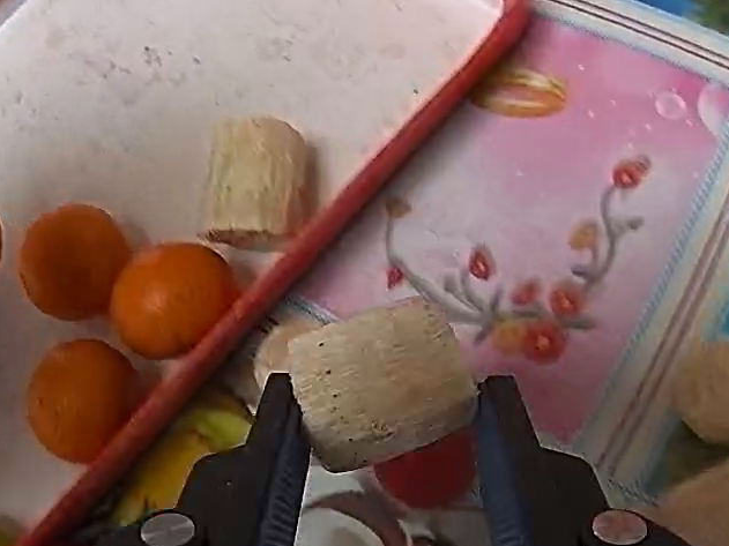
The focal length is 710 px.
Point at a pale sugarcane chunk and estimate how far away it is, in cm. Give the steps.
Location: (382, 384)
Edges: (302, 410), (463, 356)
Span in pixels = √((463 - 302)² + (410 - 356)²) = 170 px
Real span ≈ 2.7 cm
Depth = focal length × real span / span in pixels = 710 × 2.7 / 170 = 11.3 cm
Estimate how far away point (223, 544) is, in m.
0.078
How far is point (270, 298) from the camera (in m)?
0.194
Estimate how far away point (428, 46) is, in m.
0.240
